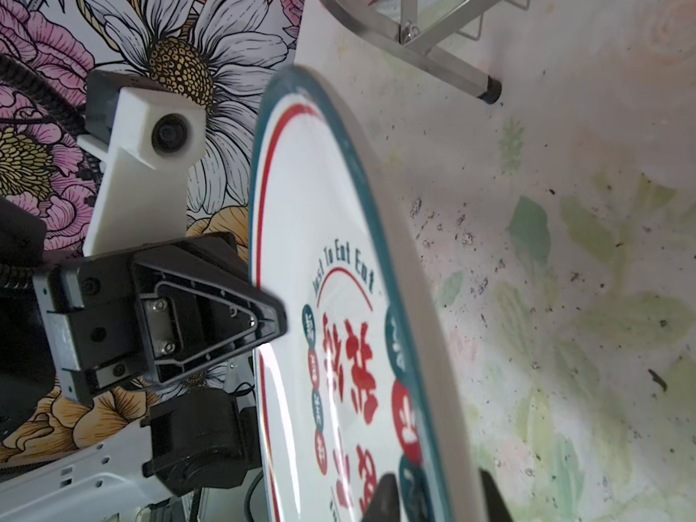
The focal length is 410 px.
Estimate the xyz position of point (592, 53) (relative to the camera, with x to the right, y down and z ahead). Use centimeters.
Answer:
(14.2, -11.3, 21.4)

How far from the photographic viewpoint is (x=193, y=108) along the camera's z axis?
230 mm

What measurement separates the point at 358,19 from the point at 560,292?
183 millimetres

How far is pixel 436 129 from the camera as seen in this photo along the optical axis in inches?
13.11

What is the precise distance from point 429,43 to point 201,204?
1.782 feet

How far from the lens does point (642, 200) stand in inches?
7.31

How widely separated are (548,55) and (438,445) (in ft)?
0.853

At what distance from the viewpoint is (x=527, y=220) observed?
0.249 metres

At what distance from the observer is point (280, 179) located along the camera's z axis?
0.522 feet

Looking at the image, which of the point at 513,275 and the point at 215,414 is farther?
the point at 215,414

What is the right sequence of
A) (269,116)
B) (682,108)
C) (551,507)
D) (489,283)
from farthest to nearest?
1. (489,283)
2. (551,507)
3. (682,108)
4. (269,116)

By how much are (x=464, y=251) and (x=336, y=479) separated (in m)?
0.183

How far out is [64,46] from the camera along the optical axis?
1.888ft

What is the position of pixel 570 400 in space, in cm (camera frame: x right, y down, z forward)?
(12.7, 7.5, 21.5)

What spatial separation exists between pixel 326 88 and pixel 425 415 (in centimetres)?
6.4

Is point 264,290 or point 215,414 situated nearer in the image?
point 264,290

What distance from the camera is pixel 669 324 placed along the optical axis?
17.1 centimetres

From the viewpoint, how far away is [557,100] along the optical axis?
0.233m

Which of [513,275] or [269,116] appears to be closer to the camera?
[269,116]

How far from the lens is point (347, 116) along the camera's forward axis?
8.2cm

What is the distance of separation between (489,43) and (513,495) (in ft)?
0.958

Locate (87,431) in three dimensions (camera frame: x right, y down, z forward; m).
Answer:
(-0.397, 0.250, 0.750)

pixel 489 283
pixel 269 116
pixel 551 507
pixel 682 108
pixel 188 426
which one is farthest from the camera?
pixel 188 426
